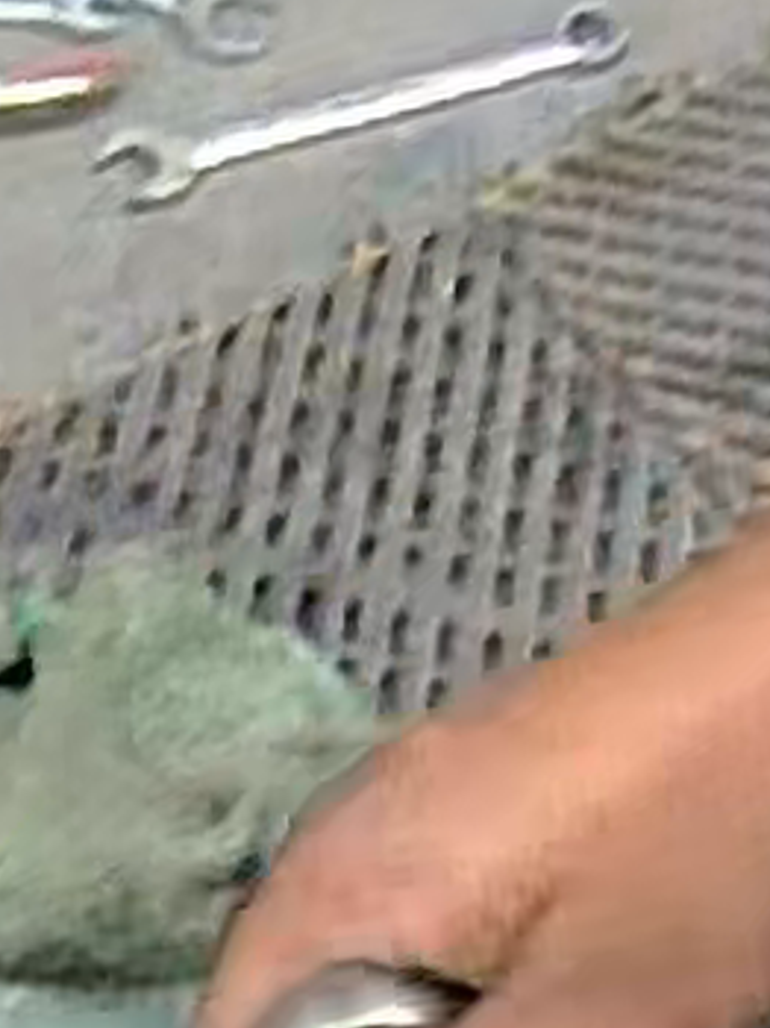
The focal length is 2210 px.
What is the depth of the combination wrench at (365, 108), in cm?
71.6
